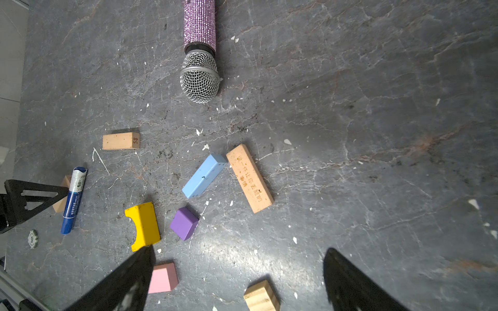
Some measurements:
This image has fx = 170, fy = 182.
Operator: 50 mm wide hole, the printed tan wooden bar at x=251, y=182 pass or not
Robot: Yes.
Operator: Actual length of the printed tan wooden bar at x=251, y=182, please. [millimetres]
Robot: Approx. 74 mm.
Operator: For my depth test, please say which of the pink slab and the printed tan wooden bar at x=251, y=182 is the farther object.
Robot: The pink slab.
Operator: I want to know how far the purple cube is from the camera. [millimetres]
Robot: Approx. 234 mm.
